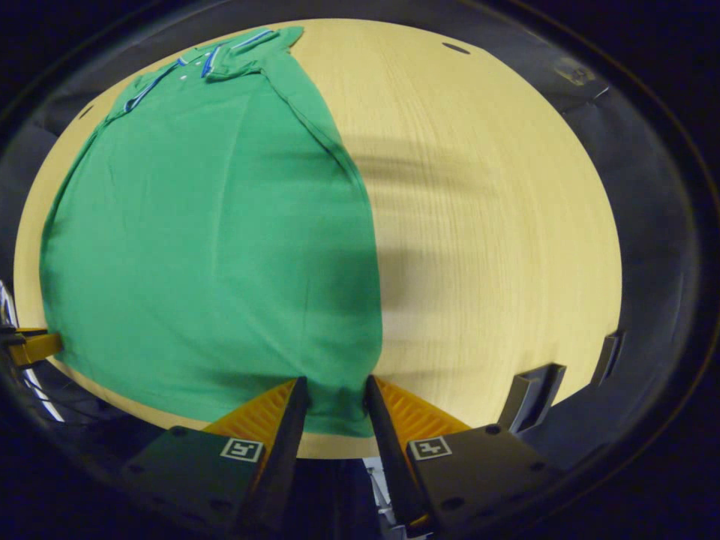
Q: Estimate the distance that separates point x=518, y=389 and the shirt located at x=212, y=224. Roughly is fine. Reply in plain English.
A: From point x=518, y=389 to the shirt located at x=212, y=224 it is 0.26 m.
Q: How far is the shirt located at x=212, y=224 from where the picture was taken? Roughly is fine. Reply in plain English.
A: In this image, the depth of the shirt located at x=212, y=224 is roughly 0.13 m.
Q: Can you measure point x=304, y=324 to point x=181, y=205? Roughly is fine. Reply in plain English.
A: The real-world distance between point x=304, y=324 and point x=181, y=205 is approximately 0.12 m.
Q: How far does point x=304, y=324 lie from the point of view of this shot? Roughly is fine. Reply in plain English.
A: Point x=304, y=324 lies at roughly 0.13 m from the camera.
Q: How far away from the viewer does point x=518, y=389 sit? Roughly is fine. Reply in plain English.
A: Point x=518, y=389 has a depth from the camera of 0.14 m.
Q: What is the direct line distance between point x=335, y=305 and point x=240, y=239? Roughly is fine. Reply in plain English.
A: The actual distance between point x=335, y=305 and point x=240, y=239 is close to 0.07 m.
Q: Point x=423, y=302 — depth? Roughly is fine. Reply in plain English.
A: In camera coordinates, point x=423, y=302 has a depth of 0.14 m.
